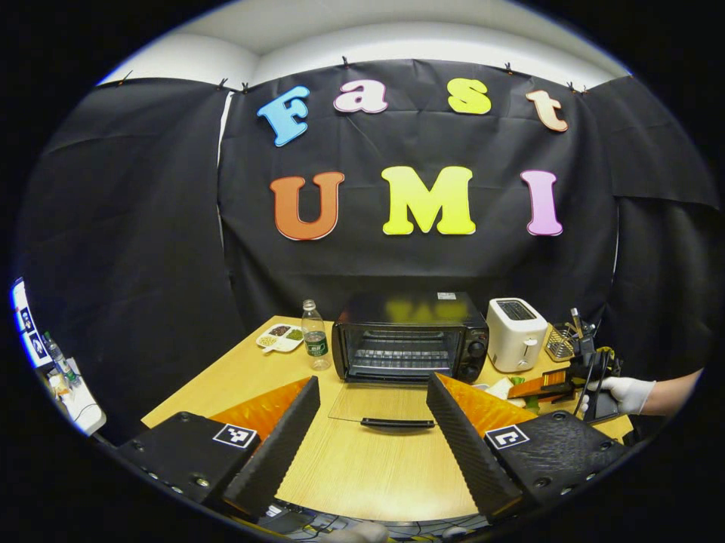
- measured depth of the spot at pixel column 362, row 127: 76.8 centimeters
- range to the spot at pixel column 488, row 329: 40.1 centimeters
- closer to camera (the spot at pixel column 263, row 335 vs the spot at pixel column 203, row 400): The spot at pixel column 203, row 400
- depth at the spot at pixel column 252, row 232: 90.9 centimeters
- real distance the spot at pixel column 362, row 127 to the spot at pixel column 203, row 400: 110.8 centimeters
